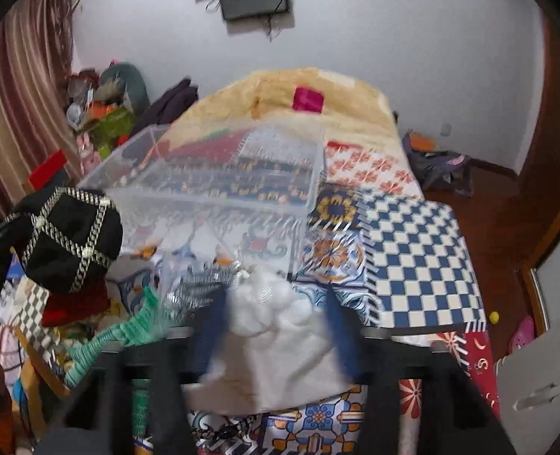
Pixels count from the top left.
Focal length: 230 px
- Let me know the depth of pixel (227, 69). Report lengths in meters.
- 1.250 meters
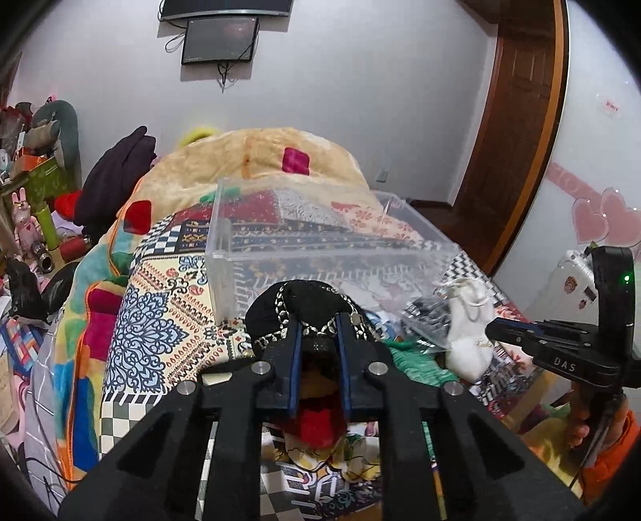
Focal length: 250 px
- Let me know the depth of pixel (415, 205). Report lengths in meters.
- 2.079 meters
